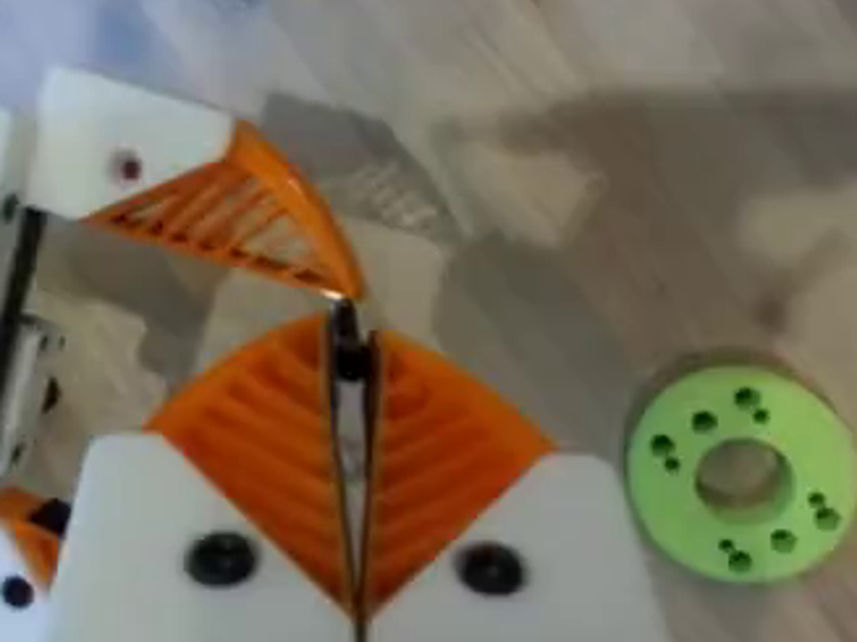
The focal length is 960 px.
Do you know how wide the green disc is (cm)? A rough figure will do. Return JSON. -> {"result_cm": 9}
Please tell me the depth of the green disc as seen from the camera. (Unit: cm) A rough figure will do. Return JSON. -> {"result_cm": 39}
